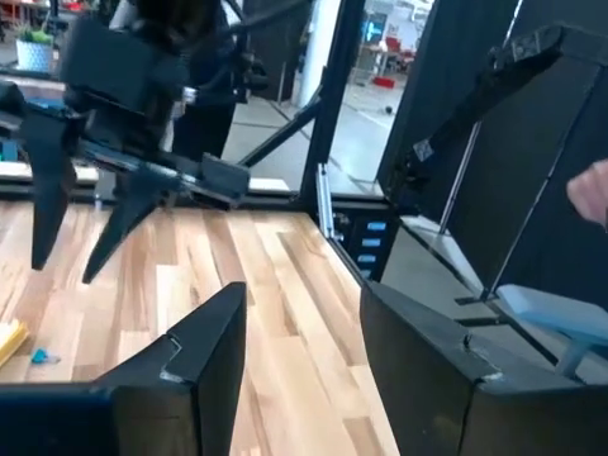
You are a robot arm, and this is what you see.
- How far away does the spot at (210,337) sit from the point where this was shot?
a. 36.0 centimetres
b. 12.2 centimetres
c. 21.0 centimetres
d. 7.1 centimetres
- d
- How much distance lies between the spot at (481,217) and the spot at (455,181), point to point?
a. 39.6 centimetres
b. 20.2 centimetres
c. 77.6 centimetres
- a
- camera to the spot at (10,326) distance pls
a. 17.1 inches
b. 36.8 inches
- a
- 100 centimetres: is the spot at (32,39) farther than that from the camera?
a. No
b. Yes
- b
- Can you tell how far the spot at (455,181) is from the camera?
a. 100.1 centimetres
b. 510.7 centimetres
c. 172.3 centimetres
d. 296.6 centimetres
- d
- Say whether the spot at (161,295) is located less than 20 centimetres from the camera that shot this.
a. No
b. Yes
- a
